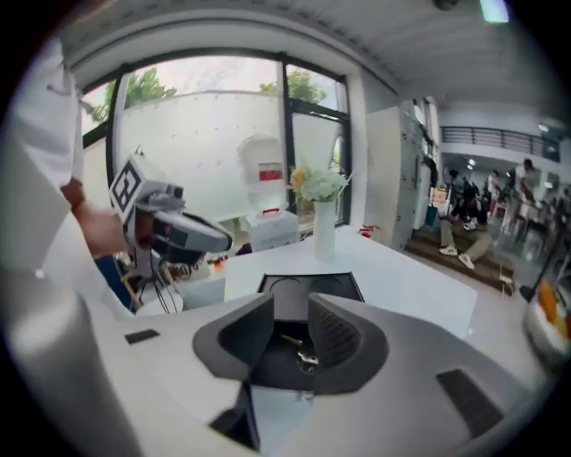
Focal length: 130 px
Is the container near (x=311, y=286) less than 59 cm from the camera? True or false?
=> true
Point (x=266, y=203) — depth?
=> 81.9 cm
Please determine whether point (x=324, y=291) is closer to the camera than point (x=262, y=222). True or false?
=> true
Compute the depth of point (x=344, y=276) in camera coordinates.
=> 33.5 cm
